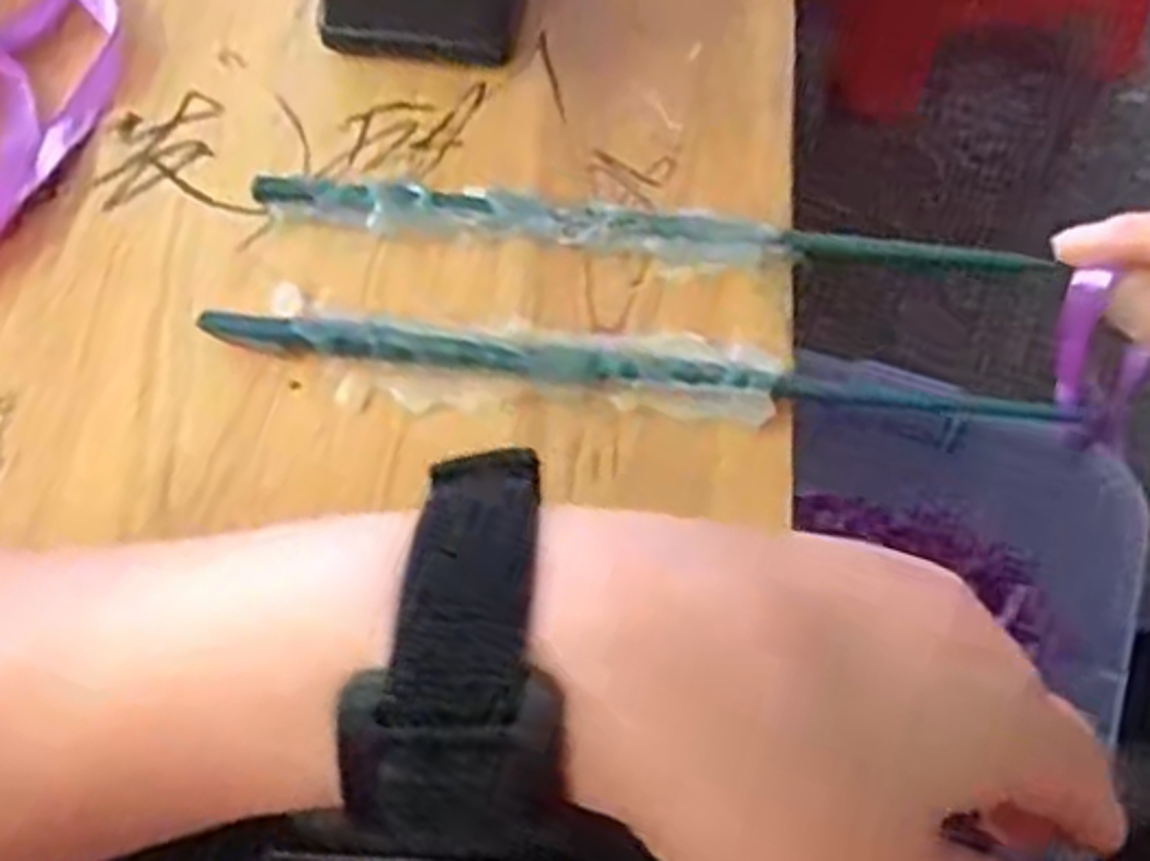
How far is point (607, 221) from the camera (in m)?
0.36
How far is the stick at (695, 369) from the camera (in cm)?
33.6
